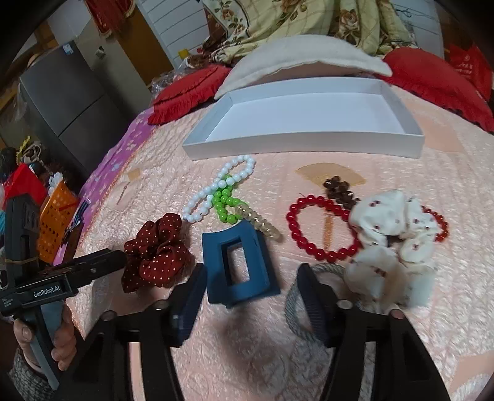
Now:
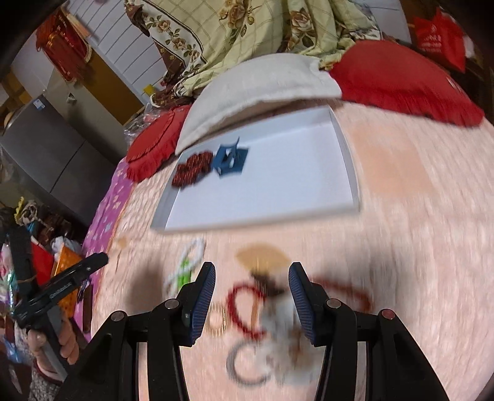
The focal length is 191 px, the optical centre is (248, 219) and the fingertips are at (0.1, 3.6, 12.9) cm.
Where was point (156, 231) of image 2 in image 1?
[186, 154]
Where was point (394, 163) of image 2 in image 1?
[437, 130]
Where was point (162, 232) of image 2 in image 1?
[194, 154]
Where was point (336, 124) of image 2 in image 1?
[389, 92]
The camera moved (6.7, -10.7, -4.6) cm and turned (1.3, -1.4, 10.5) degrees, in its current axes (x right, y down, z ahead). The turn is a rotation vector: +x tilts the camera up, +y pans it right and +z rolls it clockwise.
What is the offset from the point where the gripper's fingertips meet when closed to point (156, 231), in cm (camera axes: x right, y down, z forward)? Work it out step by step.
In image 1: (186, 154)
Lens distortion: too large to triangulate
Depth by eye ≈ 32.6 cm
Right of the camera ≈ -17.2 cm
Down from the camera ≈ 2.3 cm
Offset = (right, down, depth) - fingertips = (-17.2, 2.3, 32.6) - (0.1, 3.6, 12.9) = (-17.3, -1.3, 19.7) cm
Is that point where the fingertips would close? no
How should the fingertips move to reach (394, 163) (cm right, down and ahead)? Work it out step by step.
In image 1: (437, 130)
Lens distortion: too large to triangulate
Depth by eye ≈ 19.7 cm
Right of the camera ≈ 20.0 cm
Down from the camera ≈ -7.7 cm
Offset = (right, down, depth) - fingertips = (20.0, -7.7, 19.7) - (0.1, 3.6, 12.9) = (19.9, -11.3, 6.8) cm
Is that point where the fingertips would close? no
